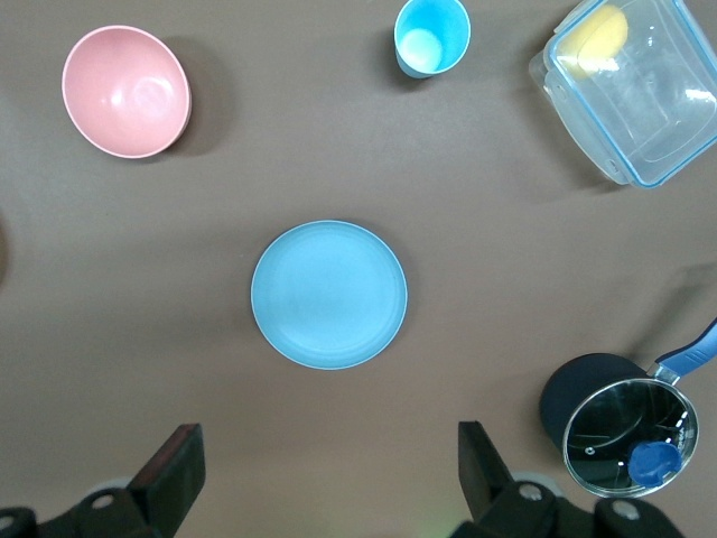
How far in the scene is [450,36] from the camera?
49.2cm

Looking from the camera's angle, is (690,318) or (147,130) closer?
(147,130)

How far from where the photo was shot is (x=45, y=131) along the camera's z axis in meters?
0.526

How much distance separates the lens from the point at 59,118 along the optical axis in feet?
1.716

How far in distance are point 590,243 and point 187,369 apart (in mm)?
573

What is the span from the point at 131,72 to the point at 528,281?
55.5 cm

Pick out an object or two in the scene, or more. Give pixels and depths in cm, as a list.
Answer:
- light blue plate (329, 295): 57.9 cm

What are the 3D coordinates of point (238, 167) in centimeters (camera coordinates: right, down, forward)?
(-15.4, -12.9, 54.0)

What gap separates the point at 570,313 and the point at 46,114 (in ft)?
2.353

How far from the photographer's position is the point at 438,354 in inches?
23.72

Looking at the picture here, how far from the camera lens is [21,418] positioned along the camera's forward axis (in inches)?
24.18

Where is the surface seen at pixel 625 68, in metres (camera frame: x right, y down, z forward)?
(0.293, -0.224, 0.476)

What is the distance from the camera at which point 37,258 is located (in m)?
0.562

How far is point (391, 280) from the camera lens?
574mm

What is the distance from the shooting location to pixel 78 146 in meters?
0.531

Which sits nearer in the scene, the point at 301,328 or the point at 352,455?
the point at 301,328

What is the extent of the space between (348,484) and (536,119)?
1.878 feet

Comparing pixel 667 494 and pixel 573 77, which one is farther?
pixel 667 494
